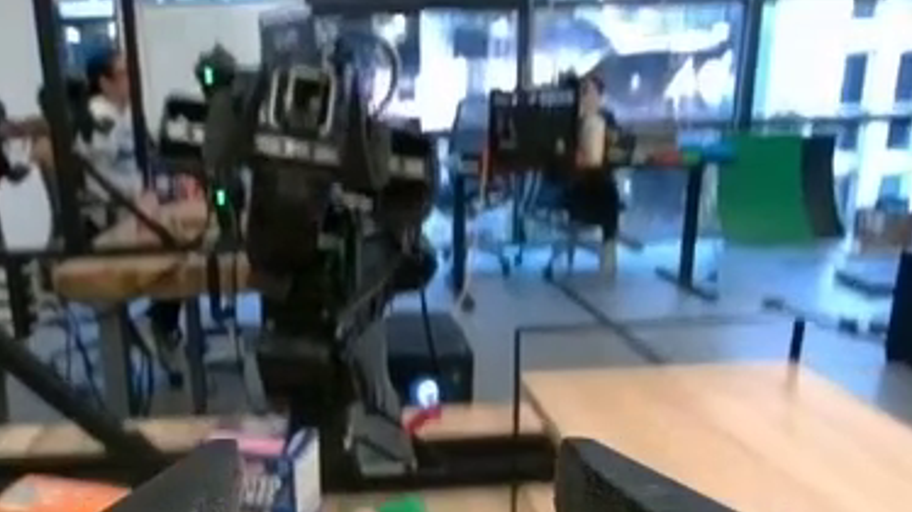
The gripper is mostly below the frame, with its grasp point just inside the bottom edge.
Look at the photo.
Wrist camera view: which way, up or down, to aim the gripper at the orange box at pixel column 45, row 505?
For the jaws to point directly at the orange box, the camera frame direction is down.
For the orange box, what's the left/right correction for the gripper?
I need to move sideways to line up with the orange box, and the move is 7.0 in to the left.
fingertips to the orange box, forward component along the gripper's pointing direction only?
The forward distance from the fingertips along the gripper's axis to the orange box is 11.4 in.
